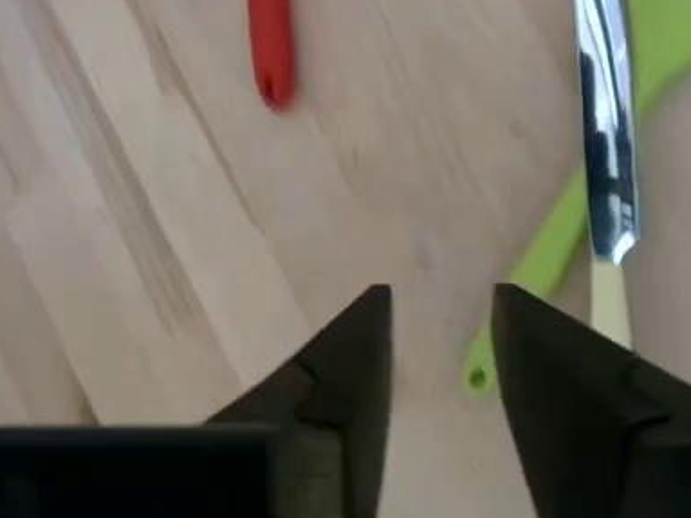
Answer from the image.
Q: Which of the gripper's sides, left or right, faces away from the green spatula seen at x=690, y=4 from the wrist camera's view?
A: Left
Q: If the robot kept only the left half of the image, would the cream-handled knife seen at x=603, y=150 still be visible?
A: No
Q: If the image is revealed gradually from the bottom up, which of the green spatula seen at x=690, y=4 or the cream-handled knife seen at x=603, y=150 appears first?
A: The cream-handled knife
